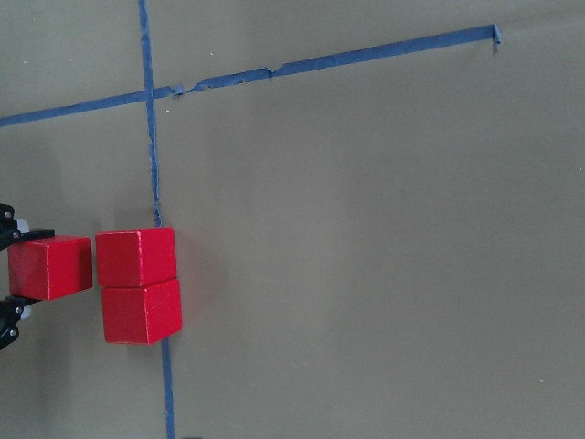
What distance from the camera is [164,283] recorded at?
38.7cm

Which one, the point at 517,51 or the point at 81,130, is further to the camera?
the point at 81,130

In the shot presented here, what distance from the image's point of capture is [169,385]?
41.9 cm

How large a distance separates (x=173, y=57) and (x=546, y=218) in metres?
0.350

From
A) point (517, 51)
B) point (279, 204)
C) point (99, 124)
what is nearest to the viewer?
point (517, 51)

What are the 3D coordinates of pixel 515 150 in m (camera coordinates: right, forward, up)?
(0.164, 0.312, 0.050)

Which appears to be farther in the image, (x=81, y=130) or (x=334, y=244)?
(x=81, y=130)

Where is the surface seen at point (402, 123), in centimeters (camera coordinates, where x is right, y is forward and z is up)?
(8.7, 33.8, 7.5)

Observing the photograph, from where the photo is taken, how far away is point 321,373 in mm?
367

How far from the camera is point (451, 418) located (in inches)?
13.10

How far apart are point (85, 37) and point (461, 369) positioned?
475mm

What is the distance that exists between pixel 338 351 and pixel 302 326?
3.7 centimetres

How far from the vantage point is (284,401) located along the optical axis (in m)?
0.379

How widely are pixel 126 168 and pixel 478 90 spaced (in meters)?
0.329

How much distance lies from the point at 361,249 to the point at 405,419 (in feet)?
0.468

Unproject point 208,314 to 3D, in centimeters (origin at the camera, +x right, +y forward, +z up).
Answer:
(-8.1, 40.2, -9.1)

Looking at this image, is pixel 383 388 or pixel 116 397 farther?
pixel 116 397

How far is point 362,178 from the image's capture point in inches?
13.76

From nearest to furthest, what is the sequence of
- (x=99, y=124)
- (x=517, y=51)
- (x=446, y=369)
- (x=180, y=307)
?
(x=517, y=51)
(x=446, y=369)
(x=180, y=307)
(x=99, y=124)

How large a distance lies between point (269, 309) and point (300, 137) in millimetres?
155

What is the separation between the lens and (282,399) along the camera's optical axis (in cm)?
38.0

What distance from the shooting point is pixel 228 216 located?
39.1 cm

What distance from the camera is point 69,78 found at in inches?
17.58
